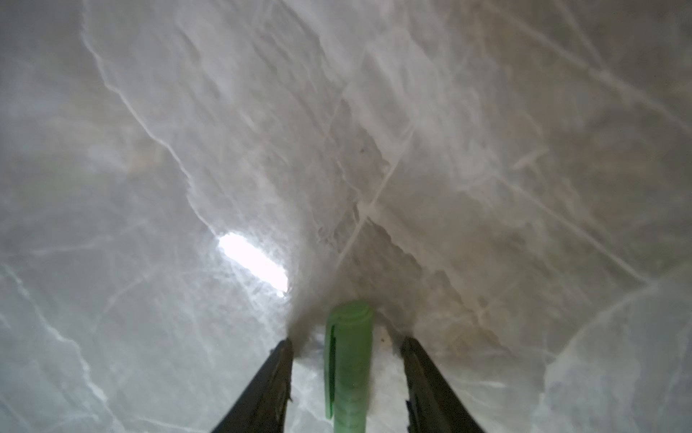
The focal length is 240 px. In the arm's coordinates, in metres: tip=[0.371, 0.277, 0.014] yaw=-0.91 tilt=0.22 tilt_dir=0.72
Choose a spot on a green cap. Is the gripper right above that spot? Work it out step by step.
Green cap: at (350, 375)
Spot straight below the gripper: (346, 354)
Error right in the picture: about 0.002 m
Error up in the picture: about -0.003 m
Picture right, in the arm's axes = (cos(yaw), sin(yaw)) = (cos(-0.91), sin(-0.91)) = (0.614, -0.790)
Picture up, in the arm's axes = (-sin(yaw), cos(yaw)) = (0.790, 0.614)
Move = error right * picture right + error up * picture up = 0.002 * (0.614, -0.790) + (-0.003) * (0.790, 0.614) = (-0.001, -0.003) m
Target = tip + move = (0.371, 0.277) + (-0.001, -0.003) = (0.370, 0.274) m
Distance to move = sqrt((-0.001)^2 + (-0.003)^2) = 0.003 m
Lined up (within 0.02 m)? 0.003 < 0.02, so yes
